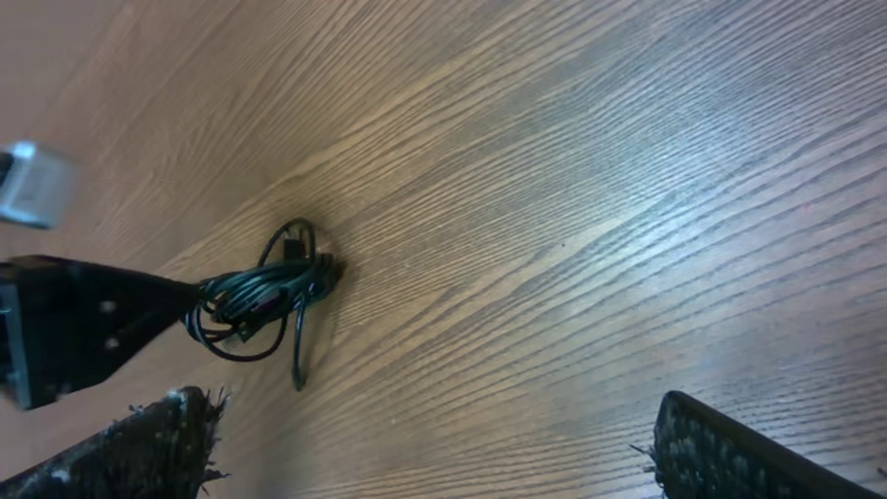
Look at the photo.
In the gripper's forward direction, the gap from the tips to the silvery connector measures 15 cm.
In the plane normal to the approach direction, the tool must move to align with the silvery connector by 21 cm left and 1 cm up.
